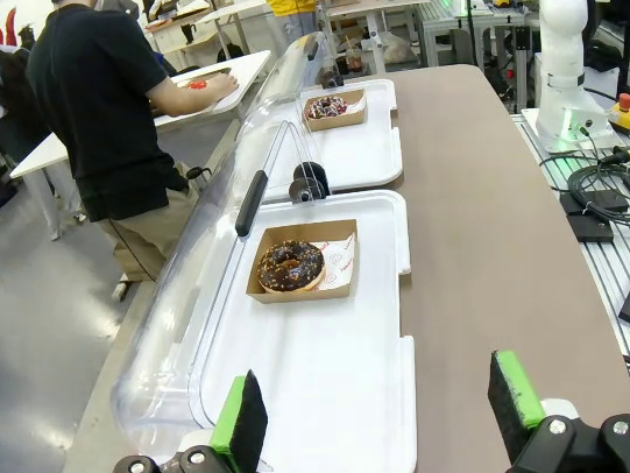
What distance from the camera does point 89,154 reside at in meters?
0.955

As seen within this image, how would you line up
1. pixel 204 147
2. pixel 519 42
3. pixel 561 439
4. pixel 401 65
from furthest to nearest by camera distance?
pixel 204 147, pixel 401 65, pixel 519 42, pixel 561 439

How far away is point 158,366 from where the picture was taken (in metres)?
0.313

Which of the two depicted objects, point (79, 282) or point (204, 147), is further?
point (204, 147)

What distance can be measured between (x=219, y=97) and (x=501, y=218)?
848mm

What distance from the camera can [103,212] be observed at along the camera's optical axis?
1.074 m

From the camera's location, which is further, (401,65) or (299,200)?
(401,65)

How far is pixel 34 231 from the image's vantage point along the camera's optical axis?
287.4 centimetres

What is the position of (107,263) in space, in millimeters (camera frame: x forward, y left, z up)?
(2285, 1222, -153)

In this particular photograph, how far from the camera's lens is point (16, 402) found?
5.366 feet

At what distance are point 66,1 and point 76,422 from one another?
5.214 ft

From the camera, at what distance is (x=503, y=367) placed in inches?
4.36

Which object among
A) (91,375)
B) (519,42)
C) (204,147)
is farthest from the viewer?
(204,147)

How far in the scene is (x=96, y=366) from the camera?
1.720 meters

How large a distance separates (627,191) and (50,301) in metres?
2.716

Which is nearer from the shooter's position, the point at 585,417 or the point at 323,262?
the point at 585,417

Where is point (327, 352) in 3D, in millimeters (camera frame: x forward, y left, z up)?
(485, -14, -136)

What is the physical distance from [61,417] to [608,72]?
316.3 centimetres

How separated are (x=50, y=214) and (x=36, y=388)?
1278mm

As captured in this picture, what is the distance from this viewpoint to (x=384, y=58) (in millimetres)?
2373

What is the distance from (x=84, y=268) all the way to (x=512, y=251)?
2.450 meters

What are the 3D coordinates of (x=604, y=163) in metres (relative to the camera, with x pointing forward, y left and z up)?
(0.788, -0.651, 0.170)

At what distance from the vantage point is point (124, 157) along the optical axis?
0.992 m
